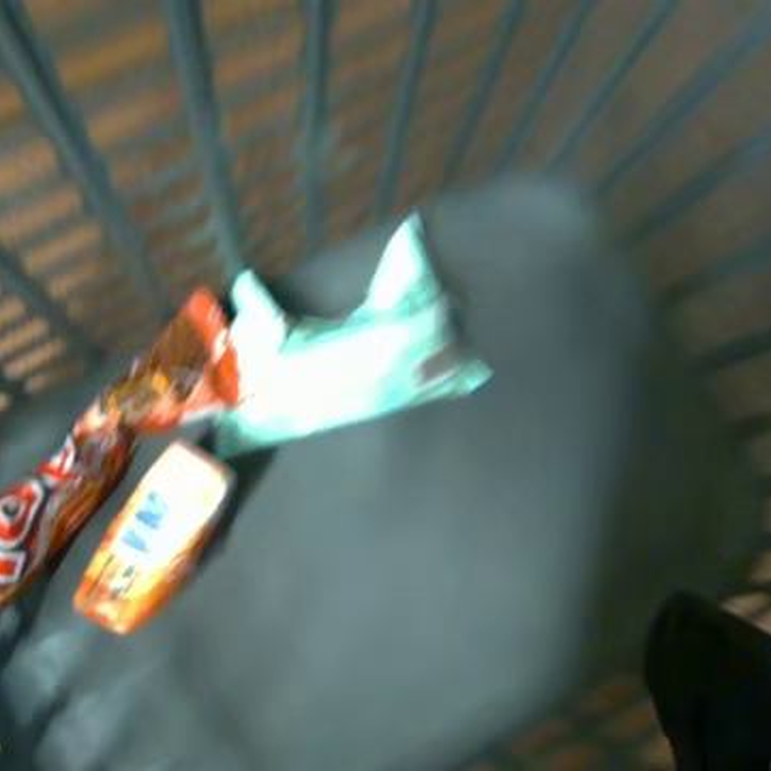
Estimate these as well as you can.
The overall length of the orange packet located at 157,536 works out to three inches.
